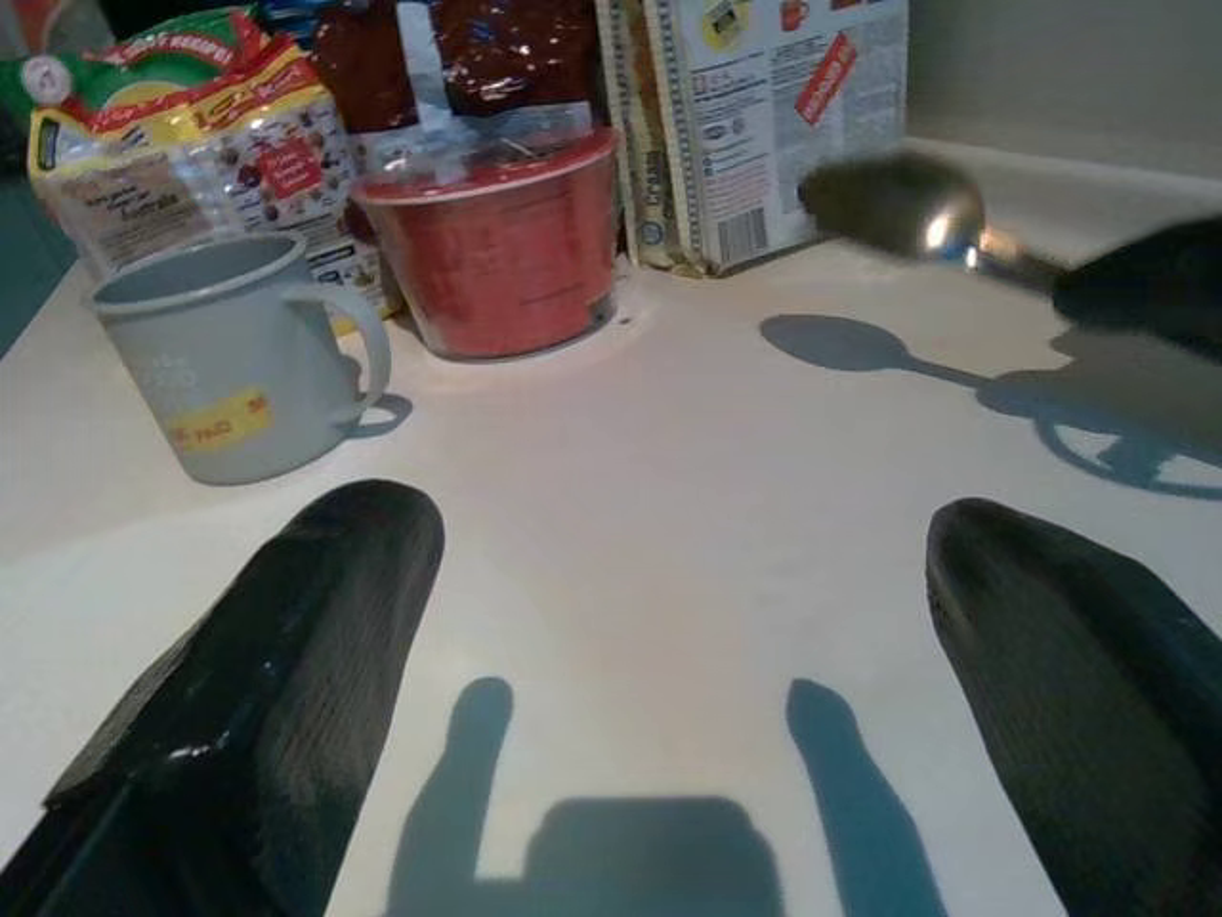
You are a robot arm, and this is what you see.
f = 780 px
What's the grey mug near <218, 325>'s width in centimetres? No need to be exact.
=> Approximately 9 centimetres.
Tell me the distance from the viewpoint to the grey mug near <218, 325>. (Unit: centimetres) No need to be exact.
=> Its depth is about 28 centimetres.
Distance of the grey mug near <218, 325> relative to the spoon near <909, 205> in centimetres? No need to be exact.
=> roughly 24 centimetres
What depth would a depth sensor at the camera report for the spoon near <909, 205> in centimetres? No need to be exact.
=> The depth is 25 centimetres.
